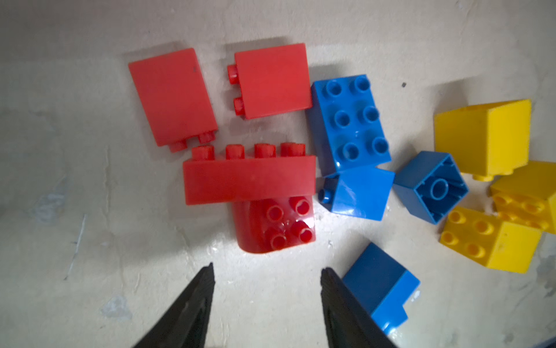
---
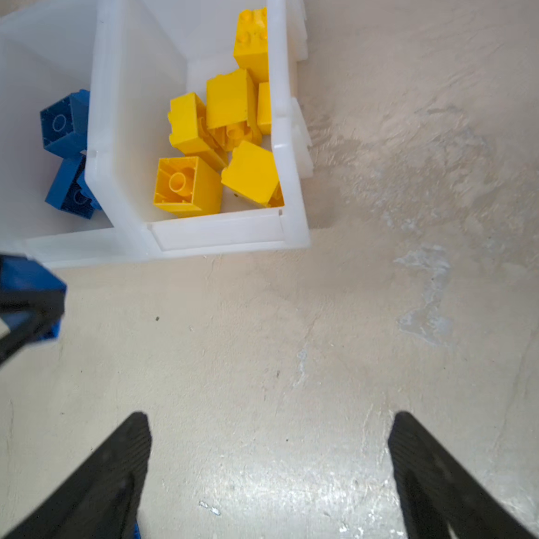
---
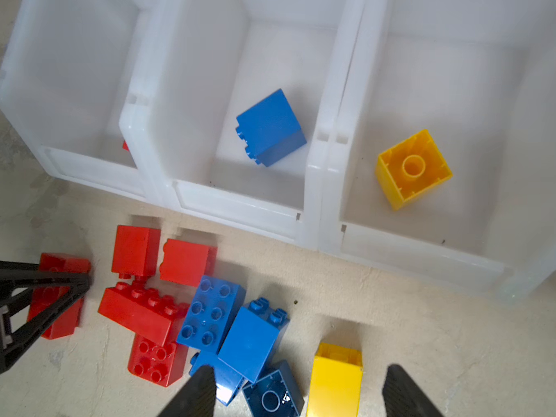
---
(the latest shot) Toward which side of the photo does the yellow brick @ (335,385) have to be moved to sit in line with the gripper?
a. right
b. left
b
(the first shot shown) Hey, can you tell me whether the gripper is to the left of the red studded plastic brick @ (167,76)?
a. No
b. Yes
a
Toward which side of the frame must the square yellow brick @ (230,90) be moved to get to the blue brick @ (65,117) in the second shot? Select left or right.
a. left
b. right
a
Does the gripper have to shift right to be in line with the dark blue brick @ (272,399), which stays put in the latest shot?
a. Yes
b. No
b
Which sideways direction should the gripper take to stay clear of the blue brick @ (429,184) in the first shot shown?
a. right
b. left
b
